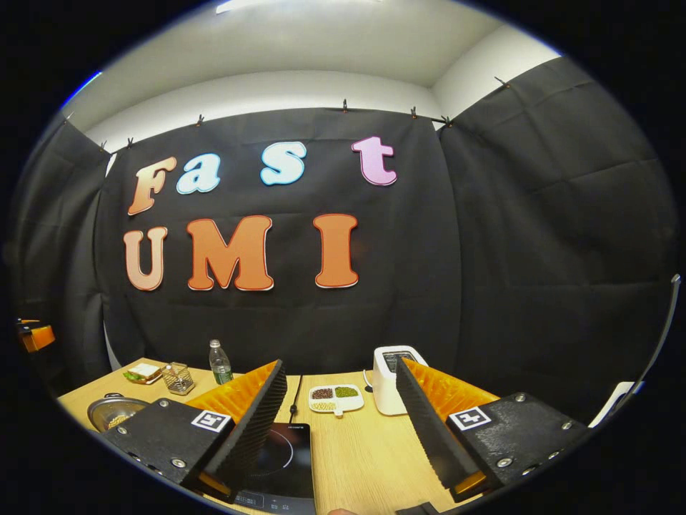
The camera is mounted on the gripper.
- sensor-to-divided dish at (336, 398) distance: 57.1 centimetres
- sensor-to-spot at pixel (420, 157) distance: 99.3 centimetres
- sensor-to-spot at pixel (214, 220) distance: 81.5 centimetres
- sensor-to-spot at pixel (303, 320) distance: 86.7 centimetres
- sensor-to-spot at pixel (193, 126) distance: 81.0 centimetres
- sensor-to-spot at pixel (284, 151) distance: 87.9 centimetres
